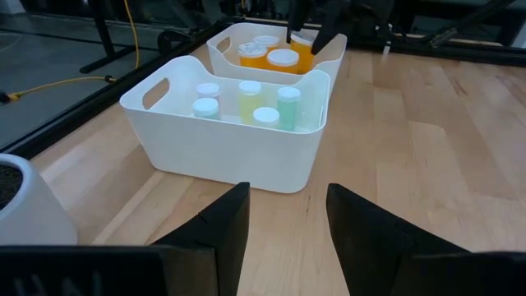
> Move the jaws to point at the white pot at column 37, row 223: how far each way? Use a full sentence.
The end effector points straight at the white pot at column 37, row 223 after shifting 0.161 m left and 0.049 m down.
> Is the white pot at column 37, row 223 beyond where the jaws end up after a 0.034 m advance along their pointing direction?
Yes.
